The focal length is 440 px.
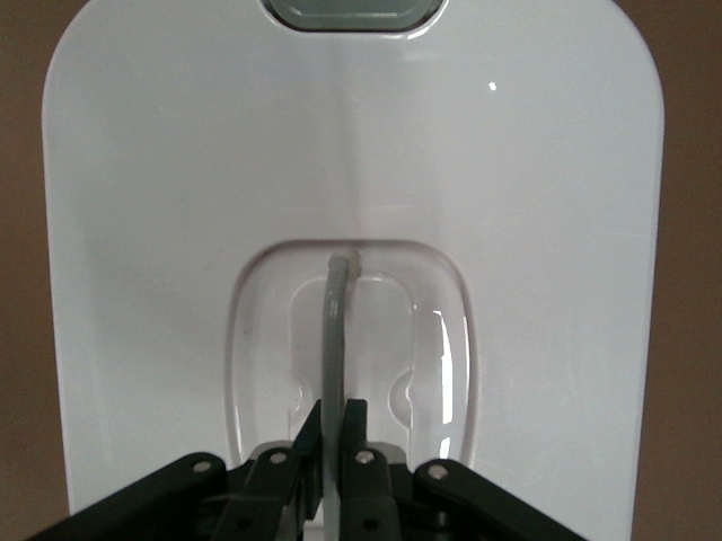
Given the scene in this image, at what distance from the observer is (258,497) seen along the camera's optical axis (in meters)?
0.094

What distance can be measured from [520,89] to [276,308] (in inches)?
5.32

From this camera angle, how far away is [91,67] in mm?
172

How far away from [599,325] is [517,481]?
8.1 cm

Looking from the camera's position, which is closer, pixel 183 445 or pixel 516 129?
pixel 516 129

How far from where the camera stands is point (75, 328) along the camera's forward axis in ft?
0.627

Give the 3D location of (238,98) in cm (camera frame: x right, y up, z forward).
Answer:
(-5.1, 7.1, 17.5)

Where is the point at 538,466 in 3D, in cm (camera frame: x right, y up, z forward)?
(8.0, -8.8, 19.9)

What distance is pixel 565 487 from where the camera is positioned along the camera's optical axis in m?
0.203

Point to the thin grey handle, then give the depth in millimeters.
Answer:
[335,338], 151 millimeters

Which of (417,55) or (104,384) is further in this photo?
(104,384)

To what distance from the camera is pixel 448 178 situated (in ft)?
0.594

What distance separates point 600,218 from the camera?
0.183 metres

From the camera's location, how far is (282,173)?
0.592 ft

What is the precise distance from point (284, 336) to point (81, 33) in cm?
14.5

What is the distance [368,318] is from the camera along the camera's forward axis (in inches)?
7.38

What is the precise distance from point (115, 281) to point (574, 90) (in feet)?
0.681
